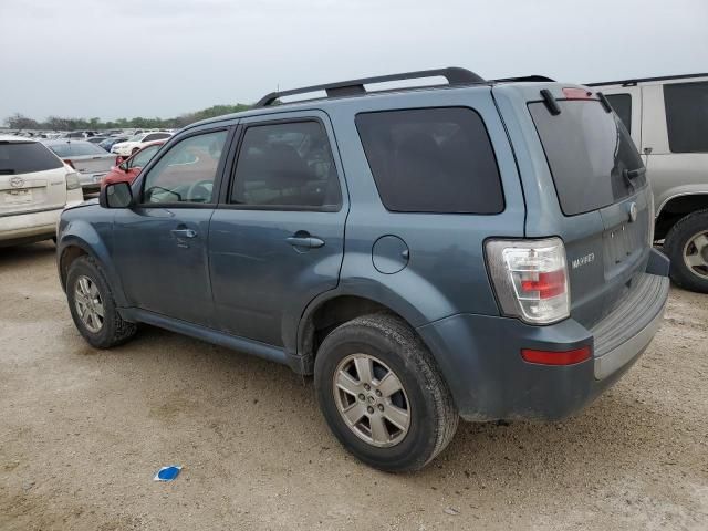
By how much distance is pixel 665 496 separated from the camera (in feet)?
8.43

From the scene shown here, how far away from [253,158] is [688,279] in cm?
434

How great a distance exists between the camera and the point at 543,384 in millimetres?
2273

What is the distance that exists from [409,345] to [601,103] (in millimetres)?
1695

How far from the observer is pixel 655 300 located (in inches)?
115

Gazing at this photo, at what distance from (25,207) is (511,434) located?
6619 millimetres

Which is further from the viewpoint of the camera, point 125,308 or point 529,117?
point 125,308

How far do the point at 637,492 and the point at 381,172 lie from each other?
6.22 feet

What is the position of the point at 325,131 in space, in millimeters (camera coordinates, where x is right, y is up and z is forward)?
(-144, 687, 2889)

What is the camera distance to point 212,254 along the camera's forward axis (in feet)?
10.9

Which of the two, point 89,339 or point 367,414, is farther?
point 89,339

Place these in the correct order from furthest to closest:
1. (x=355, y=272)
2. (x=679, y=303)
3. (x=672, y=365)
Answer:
1. (x=679, y=303)
2. (x=672, y=365)
3. (x=355, y=272)

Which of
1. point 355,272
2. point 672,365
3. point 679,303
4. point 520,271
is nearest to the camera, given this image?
point 520,271

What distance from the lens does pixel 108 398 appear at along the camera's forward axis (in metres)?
3.70

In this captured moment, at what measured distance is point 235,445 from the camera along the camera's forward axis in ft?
10.2

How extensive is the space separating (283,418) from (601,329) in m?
1.86

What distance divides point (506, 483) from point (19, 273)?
6618 mm

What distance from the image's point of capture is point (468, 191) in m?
2.39

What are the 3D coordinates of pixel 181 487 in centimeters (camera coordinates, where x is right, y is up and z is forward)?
(-84, -109, 277)

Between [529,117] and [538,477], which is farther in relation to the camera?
[538,477]

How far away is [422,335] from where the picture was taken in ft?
8.09

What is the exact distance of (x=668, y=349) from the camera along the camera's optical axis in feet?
13.5

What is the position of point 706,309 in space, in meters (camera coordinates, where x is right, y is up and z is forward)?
(3.05, -0.38, 4.90)
